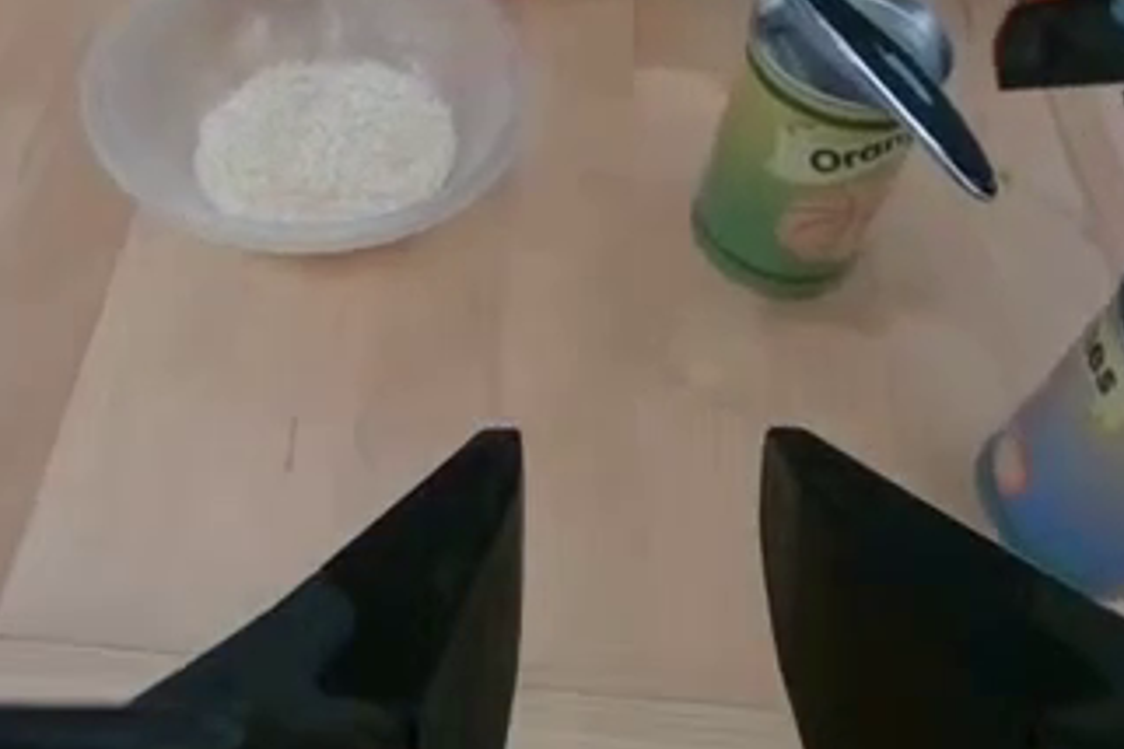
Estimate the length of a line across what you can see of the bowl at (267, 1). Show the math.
Actual size ≈ 15.4 cm
Edges: (82, 96), (519, 96)
Size in the image = 519 - 82 = 437 px
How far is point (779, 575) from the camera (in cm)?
9.8
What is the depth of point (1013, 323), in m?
0.43
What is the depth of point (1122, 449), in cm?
31.3
